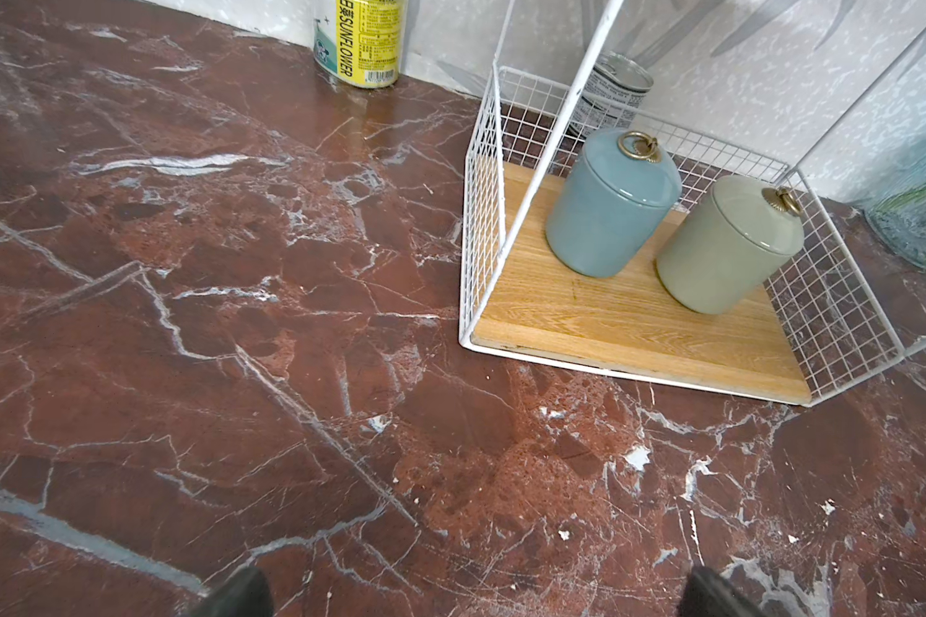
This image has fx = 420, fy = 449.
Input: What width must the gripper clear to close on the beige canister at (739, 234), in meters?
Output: Maybe 0.070 m.
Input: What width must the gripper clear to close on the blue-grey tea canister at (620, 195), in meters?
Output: Maybe 0.070 m.
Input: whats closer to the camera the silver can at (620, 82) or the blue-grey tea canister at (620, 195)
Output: Should be the blue-grey tea canister.
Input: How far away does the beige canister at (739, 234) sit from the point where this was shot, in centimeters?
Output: It's roughly 29.0 cm from the lens.
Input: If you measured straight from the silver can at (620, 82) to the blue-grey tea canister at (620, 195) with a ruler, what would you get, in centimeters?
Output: 21.7 cm
